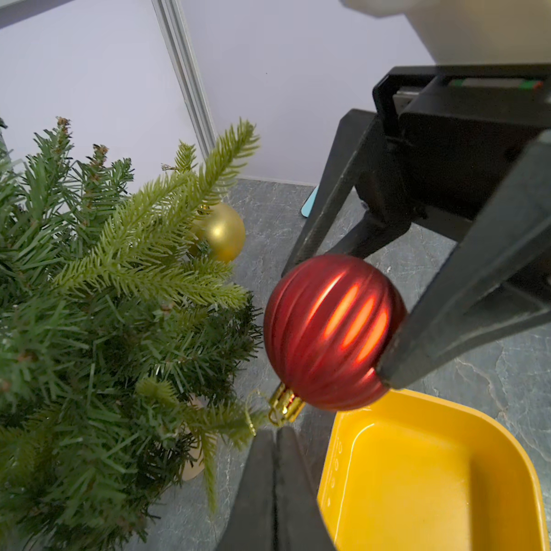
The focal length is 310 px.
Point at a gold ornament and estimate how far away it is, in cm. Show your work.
Location: (219, 228)
Edges: (209, 244), (240, 217)
Span in the image = √((240 - 209)² + (244 - 217)²) = 41 px
True span ≈ 3.9 cm
Depth = focal length × true span / span in the image = 310 × 3.9 / 41 = 29.5 cm
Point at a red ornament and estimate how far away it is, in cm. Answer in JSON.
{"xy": [335, 311], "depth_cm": 9.7}
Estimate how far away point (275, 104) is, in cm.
64.1
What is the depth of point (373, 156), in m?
0.12
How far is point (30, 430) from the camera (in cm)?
18.7
